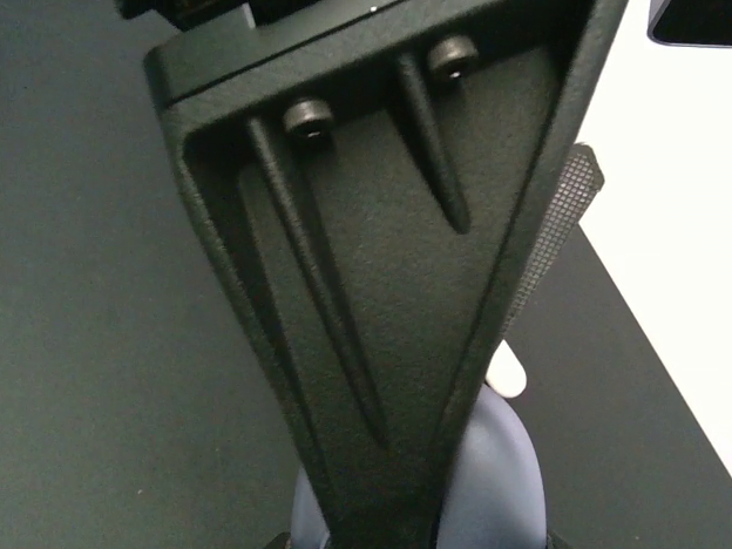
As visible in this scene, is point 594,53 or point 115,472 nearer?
point 594,53

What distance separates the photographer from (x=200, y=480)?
0.309 meters

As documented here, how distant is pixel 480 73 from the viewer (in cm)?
7.4

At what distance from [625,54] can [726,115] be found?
16.3 centimetres

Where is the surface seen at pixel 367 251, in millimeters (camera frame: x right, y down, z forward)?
(0, -4, 80)

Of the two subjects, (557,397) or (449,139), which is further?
(557,397)

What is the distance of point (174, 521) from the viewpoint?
29.2 cm

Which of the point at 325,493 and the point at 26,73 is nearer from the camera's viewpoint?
the point at 325,493

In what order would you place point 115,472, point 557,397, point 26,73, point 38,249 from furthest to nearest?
point 557,397, point 26,73, point 38,249, point 115,472

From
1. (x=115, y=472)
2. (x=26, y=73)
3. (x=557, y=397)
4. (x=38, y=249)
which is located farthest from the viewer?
(x=557, y=397)

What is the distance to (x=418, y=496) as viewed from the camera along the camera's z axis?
8.2 cm

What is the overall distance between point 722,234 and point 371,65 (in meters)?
0.671

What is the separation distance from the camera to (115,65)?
0.453m

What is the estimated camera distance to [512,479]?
0.087m

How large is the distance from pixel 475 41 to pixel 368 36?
0.049 ft

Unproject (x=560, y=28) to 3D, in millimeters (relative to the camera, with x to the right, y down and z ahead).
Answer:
(28, -35, 70)

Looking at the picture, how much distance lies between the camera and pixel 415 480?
82 millimetres

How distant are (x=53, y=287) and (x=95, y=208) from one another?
70mm

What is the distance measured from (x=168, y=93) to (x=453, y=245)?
0.047 metres

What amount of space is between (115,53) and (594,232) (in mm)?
625

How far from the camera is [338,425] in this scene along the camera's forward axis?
0.083 meters

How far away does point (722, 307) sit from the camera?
58.7cm

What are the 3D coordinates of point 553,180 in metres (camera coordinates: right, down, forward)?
(0.027, -0.014, 0.072)
